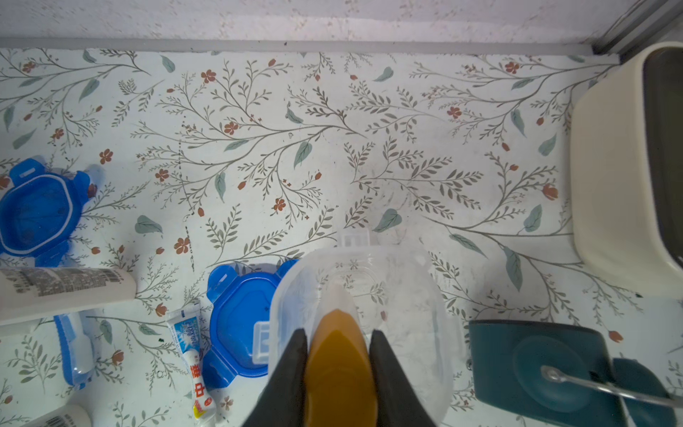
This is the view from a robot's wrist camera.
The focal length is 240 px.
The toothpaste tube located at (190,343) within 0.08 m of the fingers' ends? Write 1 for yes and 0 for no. 0
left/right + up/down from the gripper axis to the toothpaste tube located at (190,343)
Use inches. 5.3 in left and 4.3 in down.
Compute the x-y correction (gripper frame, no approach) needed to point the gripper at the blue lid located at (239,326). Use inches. 3.8 in left and 4.3 in down.
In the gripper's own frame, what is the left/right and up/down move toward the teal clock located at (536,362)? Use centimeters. 11.8 cm right and 5.3 cm down.
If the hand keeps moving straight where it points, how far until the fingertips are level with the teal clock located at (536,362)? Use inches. 1.1 in.
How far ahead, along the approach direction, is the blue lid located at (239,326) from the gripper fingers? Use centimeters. 9.6 cm.
